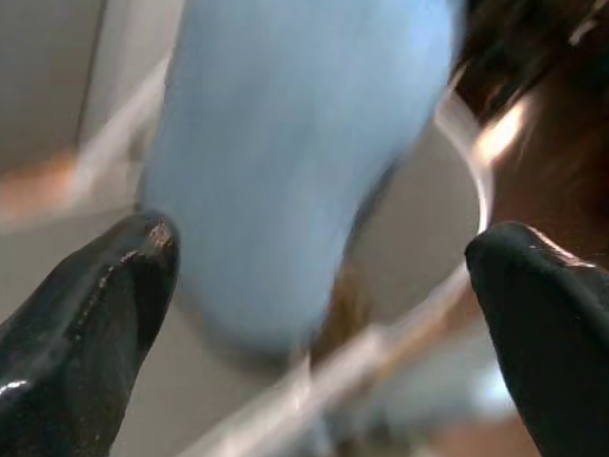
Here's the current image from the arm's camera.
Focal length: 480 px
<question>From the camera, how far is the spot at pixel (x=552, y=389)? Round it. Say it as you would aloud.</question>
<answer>eight centimetres</answer>
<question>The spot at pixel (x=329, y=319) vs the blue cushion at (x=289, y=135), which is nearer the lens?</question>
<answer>the blue cushion at (x=289, y=135)</answer>
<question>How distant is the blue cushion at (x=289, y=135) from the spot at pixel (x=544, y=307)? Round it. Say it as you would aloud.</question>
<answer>thirty-five centimetres</answer>
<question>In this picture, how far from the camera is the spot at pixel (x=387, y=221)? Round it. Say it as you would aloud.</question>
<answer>forty-eight centimetres</answer>
